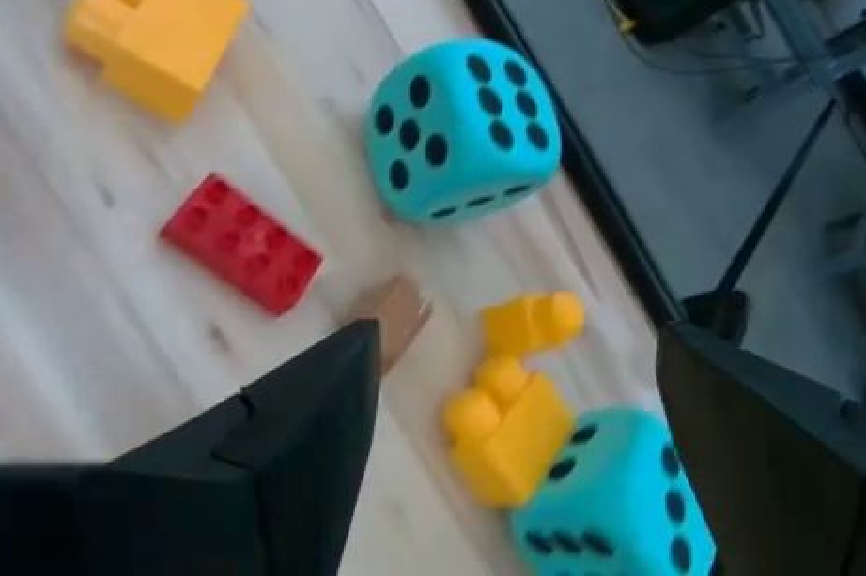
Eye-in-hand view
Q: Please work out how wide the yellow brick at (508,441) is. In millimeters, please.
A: 63 mm
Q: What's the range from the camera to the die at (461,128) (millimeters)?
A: 302 mm
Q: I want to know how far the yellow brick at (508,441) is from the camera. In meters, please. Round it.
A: 0.31 m
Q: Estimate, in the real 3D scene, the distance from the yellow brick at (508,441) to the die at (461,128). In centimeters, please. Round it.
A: 16 cm
